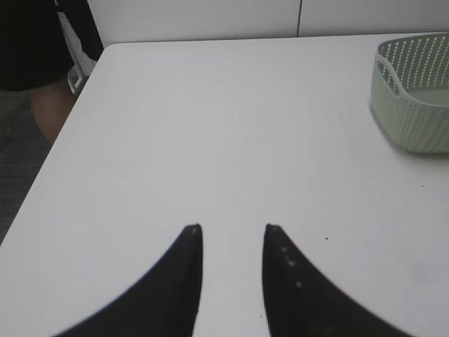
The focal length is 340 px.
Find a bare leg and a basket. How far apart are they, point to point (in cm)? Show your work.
Bare leg: pixel (50, 112), depth ≈ 100.7 cm
Basket: pixel (414, 119), depth ≈ 38.7 cm
Gap across the image ≈ 72.1 cm
Depth gap = 100.7 − 38.7 = 62.0 cm
Distance = √(gap across the image² + depth gap²) = √(72.1² + 62.0²) = 95.1 cm
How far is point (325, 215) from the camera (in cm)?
38.7
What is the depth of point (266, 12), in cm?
63.2
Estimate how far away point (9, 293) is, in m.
0.358
